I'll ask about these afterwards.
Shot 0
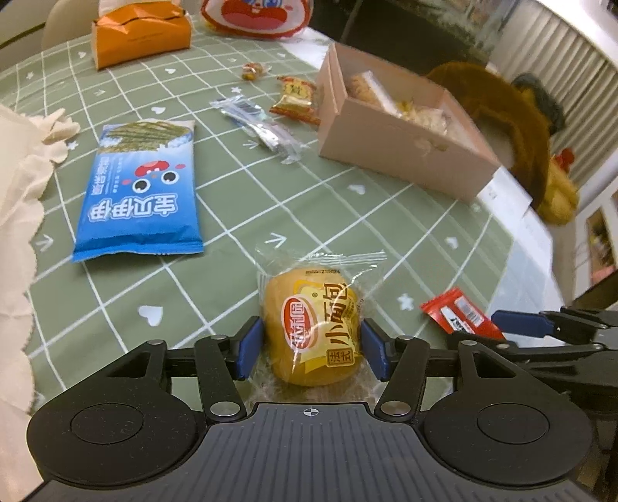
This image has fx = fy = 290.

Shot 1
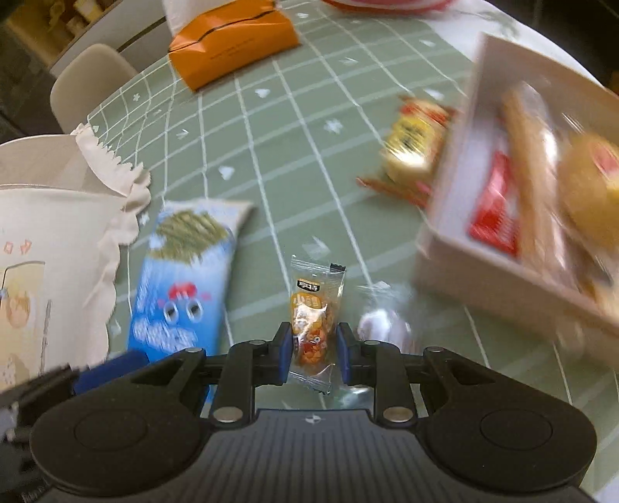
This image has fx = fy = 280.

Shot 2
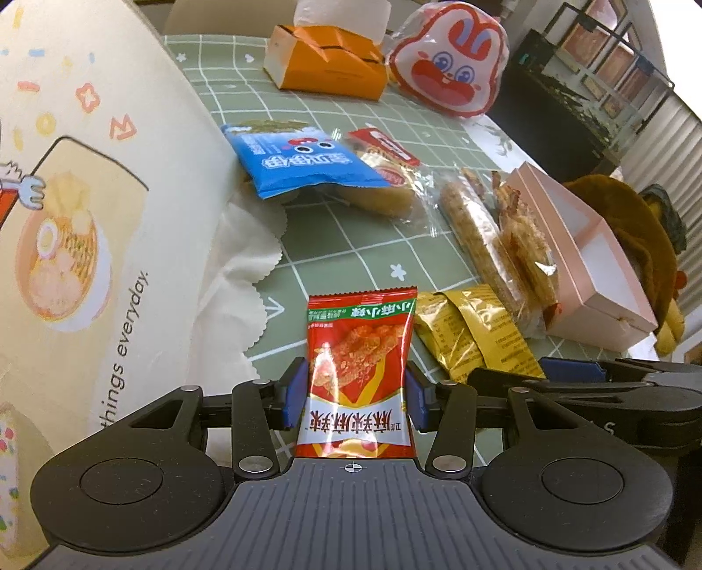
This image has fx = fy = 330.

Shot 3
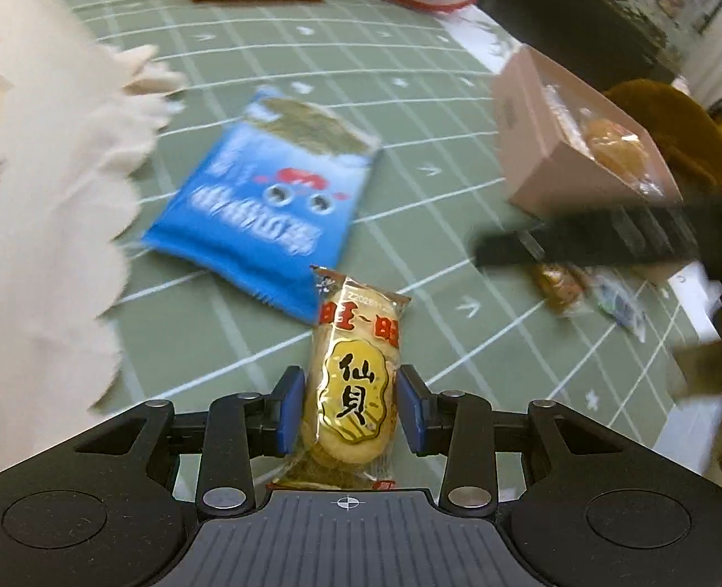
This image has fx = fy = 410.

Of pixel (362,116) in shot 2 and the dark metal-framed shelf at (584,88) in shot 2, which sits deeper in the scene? The dark metal-framed shelf at (584,88) in shot 2
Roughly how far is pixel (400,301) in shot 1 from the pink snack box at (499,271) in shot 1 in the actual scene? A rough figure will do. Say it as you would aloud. Seventy-three millimetres
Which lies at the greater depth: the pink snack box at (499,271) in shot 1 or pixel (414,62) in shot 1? Pixel (414,62) in shot 1
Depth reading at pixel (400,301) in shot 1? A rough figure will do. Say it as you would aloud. One hundred seventy-nine millimetres
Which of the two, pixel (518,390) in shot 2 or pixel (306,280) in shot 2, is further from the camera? Pixel (306,280) in shot 2
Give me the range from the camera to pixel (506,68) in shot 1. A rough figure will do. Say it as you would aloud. One hundred sixty-two millimetres
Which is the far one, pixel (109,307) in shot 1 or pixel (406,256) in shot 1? Pixel (109,307) in shot 1
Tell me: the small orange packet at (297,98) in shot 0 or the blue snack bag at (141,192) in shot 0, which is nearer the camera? The blue snack bag
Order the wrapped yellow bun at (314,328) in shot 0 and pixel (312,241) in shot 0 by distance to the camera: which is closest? The wrapped yellow bun at (314,328) in shot 0
